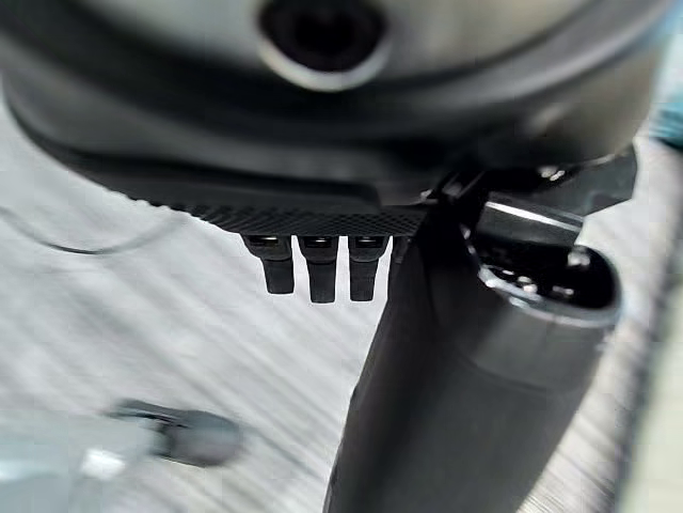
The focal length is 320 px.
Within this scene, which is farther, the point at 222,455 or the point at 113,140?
the point at 222,455

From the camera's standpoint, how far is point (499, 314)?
5.0 cm

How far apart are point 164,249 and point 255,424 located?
1.150 ft

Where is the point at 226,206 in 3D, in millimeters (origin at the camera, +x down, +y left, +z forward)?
(-13, 28, 69)

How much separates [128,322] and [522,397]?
2.142 feet

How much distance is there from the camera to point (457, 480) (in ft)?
0.20

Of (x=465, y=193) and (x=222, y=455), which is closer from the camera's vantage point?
(x=465, y=193)

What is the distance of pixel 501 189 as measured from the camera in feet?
0.19

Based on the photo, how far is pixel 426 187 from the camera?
6.3 cm

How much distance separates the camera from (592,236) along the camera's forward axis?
83.6cm

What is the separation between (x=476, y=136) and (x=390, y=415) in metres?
0.06

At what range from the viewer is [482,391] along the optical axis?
0.06 meters

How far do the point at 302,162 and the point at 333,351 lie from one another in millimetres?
582

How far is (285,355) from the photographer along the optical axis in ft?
1.93

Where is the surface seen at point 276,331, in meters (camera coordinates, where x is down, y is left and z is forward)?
(0.115, 0.147, 0.595)

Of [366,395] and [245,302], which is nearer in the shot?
[366,395]

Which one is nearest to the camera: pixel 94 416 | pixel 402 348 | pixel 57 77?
pixel 57 77

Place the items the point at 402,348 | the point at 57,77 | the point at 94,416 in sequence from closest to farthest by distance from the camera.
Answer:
1. the point at 57,77
2. the point at 402,348
3. the point at 94,416

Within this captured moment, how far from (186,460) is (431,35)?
2.042ft

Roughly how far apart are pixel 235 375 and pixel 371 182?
58.2 centimetres

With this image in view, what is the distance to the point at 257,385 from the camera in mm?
567

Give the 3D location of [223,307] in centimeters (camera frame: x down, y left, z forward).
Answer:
(6.9, 24.1, 58.5)

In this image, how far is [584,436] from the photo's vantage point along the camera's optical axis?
70.2 cm
